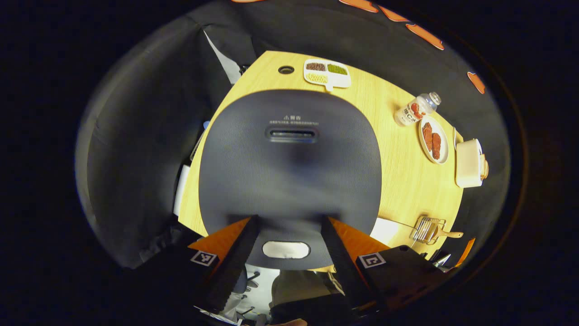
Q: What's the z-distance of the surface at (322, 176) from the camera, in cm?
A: Its depth is about 16.3 centimeters.
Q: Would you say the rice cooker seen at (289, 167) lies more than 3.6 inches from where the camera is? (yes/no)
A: Yes
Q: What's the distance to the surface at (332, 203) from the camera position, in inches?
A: 6.2 inches, roughly.
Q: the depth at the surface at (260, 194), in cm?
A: I'd say 15.9 centimeters.
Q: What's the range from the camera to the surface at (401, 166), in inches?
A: It's roughly 13.1 inches from the lens.
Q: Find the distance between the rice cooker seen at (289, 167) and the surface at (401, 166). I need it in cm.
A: Best guess: 36.6 centimeters.
